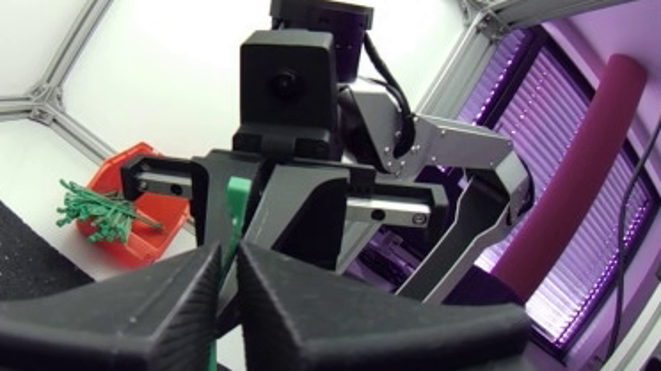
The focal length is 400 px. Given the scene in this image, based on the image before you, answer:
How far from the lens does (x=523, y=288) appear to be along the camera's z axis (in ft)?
7.383

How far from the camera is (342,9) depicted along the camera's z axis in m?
0.232

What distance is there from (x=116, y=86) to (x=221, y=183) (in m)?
0.747

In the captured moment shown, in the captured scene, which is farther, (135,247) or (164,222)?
(164,222)

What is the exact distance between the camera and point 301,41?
177mm

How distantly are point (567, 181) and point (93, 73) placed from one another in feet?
8.354

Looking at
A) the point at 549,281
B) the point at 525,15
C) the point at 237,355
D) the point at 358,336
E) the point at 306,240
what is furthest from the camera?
the point at 549,281

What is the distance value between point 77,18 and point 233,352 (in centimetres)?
72.8

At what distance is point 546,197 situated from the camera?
2.338 metres

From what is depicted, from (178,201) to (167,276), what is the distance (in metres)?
0.677

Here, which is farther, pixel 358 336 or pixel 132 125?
pixel 132 125

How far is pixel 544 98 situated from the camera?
8.855ft

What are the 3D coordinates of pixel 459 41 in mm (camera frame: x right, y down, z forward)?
(293, -297, 808)

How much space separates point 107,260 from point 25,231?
137 millimetres

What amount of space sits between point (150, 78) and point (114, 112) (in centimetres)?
11.1

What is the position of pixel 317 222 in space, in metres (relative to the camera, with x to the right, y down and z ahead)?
(-0.005, 0.016, 0.175)

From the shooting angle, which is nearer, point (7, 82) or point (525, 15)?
point (7, 82)

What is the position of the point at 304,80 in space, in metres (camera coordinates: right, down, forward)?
(-0.011, -0.049, 0.184)

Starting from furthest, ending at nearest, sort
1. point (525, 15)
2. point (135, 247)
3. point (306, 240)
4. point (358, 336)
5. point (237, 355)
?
point (525, 15) → point (237, 355) → point (135, 247) → point (306, 240) → point (358, 336)

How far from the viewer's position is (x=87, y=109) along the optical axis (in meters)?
0.753

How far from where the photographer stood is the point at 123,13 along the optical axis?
0.718 meters

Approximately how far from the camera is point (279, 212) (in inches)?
5.84

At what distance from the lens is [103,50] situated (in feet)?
2.394
